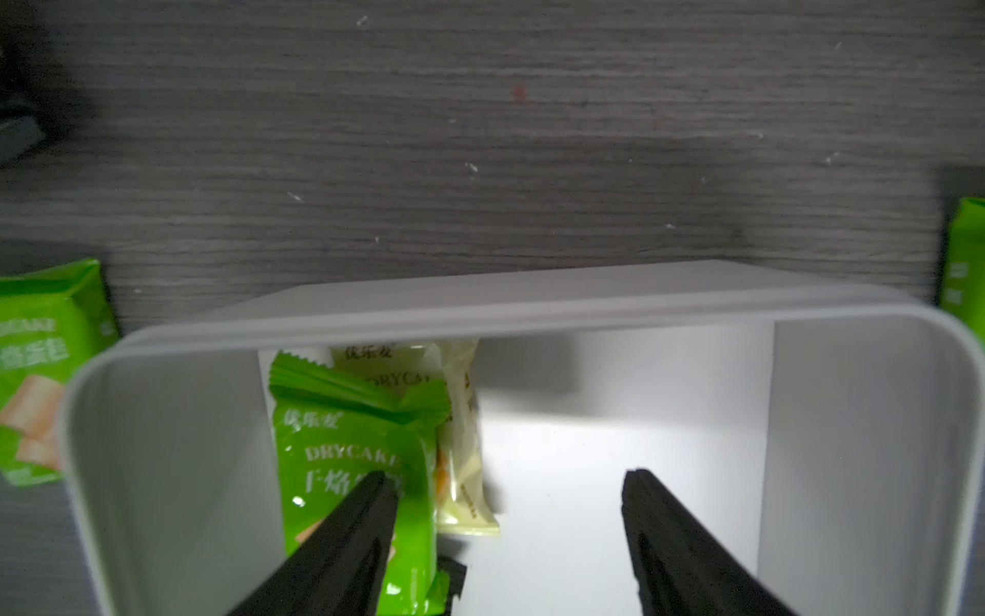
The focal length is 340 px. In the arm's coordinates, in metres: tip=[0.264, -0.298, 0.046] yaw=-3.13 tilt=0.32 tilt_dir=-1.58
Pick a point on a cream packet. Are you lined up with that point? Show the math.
Cream packet: at (460, 469)
Spot straight below the gripper: (496, 433)
Gap right in the picture ≈ -0.012 m
Gap up in the picture ≈ -0.005 m
Picture right, in the arm's axes = (cos(yaw), sin(yaw)) = (cos(-3.13), sin(-3.13)) = (-1.000, -0.012)
Picture up, in the arm's axes = (-sin(yaw), cos(yaw)) = (0.012, -1.000)
Move = gap right × picture right + gap up × picture up = -0.012 × (-1.000, -0.012) + (-0.005) × (0.012, -1.000) = (0.012, 0.005) m
New position = tip + move = (0.264, -0.298) + (0.012, 0.005) = (0.276, -0.293) m
Distance to move = √(0.012² + 0.005²) = 0.013 m
Lined up (within 0.02 m)? 0.013 < 0.02, so yes
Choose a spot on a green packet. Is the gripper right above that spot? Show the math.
Green packet: at (352, 453)
Spot straight below the gripper: (496, 433)
Gap right in the picture ≈ -0.040 m
Gap up in the picture ≈ 0.011 m (measured in the arm's xy plane; from this camera angle, the point appears below the landing spot)
Picture right, in the arm's axes = (cos(yaw), sin(yaw)) = (cos(-3.13), sin(-3.13)) = (-1.000, -0.012)
Picture up, in the arm's axes = (-sin(yaw), cos(yaw)) = (0.012, -1.000)
Move = gap right × picture right + gap up × picture up = -0.040 × (-1.000, -0.012) + 0.011 × (0.012, -1.000) = (0.040, -0.011) m
New position = tip + move = (0.264, -0.298) + (0.040, -0.011) = (0.304, -0.309) m
Distance to move = √(0.040² + (-0.011)²) = 0.041 m
Lined up (within 0.02 m)? 0.041 ≥ 0.02, so no
